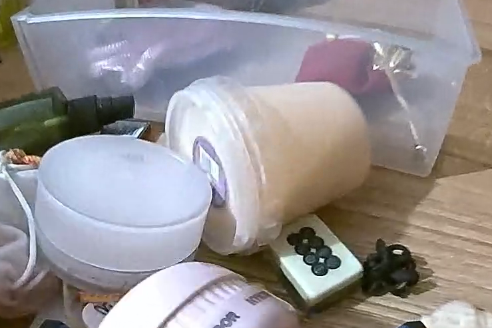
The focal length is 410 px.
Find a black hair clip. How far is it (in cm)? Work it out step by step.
Position in the image: (391, 269)
Endpoints: (390, 244), (390, 293)
Span in the image = 293 - 244 = 49 px
Real span ≈ 1.9 cm
Distance from the camera = focal length × real span / span in the image = 410 × 1.9 / 49 = 15.9 cm
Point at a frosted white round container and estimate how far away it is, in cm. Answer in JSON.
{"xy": [120, 207], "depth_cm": 13.0}
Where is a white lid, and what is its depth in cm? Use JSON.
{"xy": [240, 162], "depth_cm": 13.0}
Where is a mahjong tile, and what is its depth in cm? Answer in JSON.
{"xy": [313, 259], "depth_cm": 14.8}
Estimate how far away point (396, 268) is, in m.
0.150
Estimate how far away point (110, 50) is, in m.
0.208
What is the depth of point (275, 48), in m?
0.174
